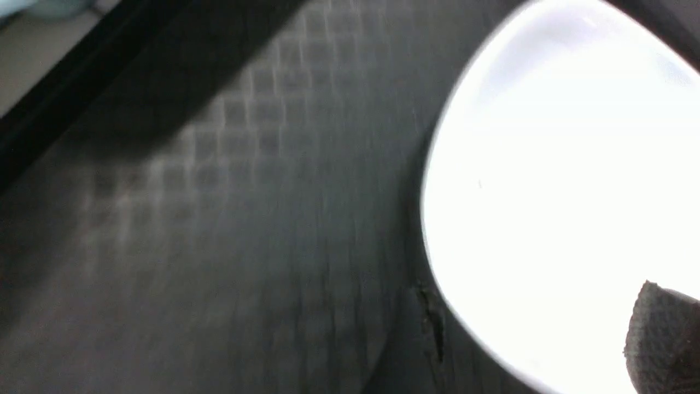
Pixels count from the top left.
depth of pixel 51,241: 15.5 centimetres
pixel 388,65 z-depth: 19.5 centimetres
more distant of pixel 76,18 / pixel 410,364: pixel 76,18
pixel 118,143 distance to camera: 16.5 centimetres
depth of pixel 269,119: 18.0 centimetres
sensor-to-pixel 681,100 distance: 21.8 centimetres
